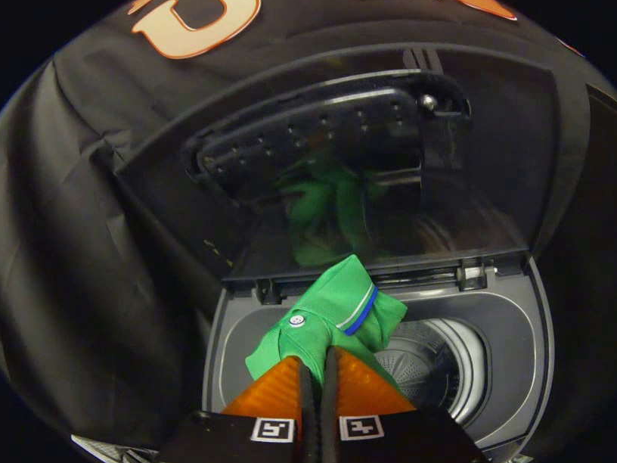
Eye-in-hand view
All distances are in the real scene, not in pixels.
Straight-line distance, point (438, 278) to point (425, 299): 3.2 cm.
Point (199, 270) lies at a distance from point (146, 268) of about 23.4 cm.
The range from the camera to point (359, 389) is 8.5 cm.
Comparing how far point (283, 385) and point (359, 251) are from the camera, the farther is point (359, 251).
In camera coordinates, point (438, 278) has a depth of 23.7 cm.
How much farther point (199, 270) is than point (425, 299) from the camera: 54.9 cm.
